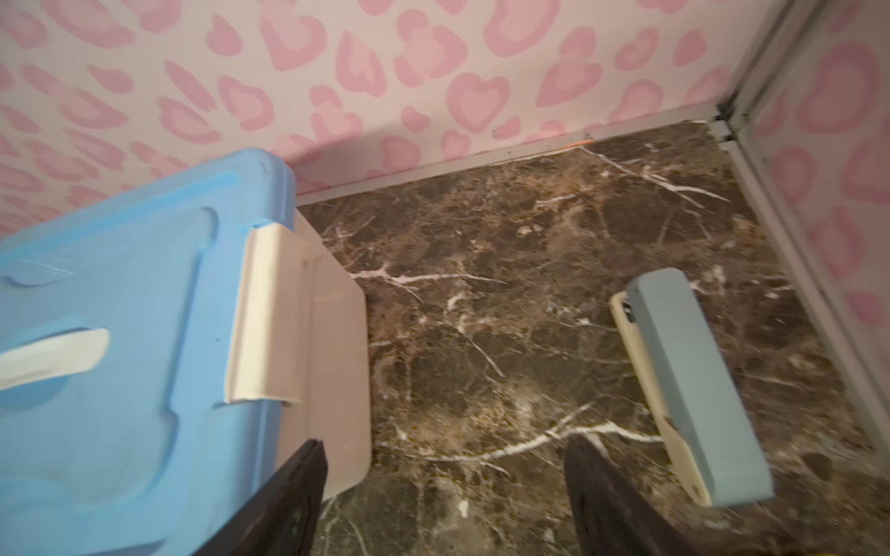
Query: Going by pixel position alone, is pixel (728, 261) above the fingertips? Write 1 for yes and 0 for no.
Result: 1.
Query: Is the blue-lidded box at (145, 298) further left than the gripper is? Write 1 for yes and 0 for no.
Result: 1
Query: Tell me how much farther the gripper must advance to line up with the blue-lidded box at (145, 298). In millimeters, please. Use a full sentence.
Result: The blue-lidded box at (145, 298) lies ahead of the gripper tips, along the gripper axis, by 105 mm.
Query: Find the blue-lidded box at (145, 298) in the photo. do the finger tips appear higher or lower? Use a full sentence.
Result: In the photo, the finger tips appear lower than the blue-lidded box at (145, 298).
